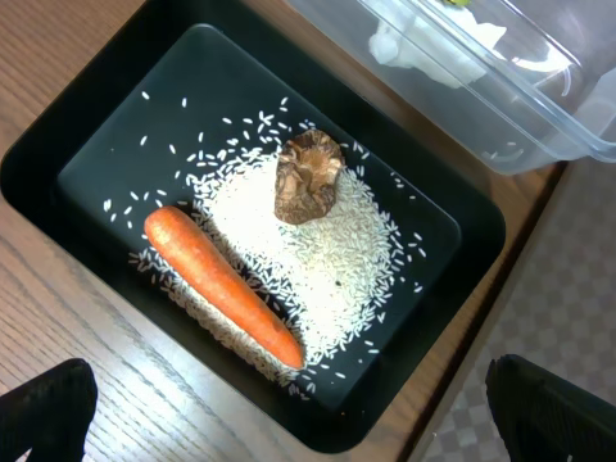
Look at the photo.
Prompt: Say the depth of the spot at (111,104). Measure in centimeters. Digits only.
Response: 28.0

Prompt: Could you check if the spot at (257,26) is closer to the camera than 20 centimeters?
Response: No

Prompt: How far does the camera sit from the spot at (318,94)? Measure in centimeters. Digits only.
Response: 28.8

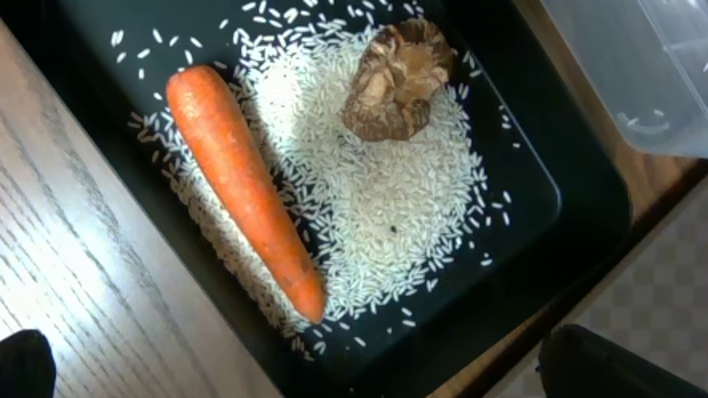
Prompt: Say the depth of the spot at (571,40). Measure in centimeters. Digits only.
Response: 28.1

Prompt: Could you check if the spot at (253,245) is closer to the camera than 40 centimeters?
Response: Yes

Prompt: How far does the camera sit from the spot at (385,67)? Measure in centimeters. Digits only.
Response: 24.3

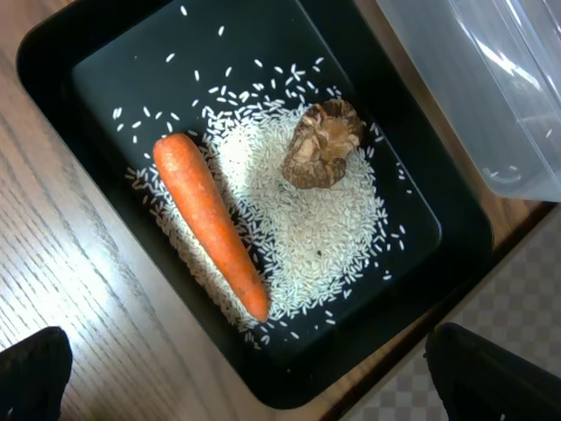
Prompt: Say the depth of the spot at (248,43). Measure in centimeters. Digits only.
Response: 25.6

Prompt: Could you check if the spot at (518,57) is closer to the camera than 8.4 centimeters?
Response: No

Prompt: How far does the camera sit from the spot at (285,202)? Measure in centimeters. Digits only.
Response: 26.4

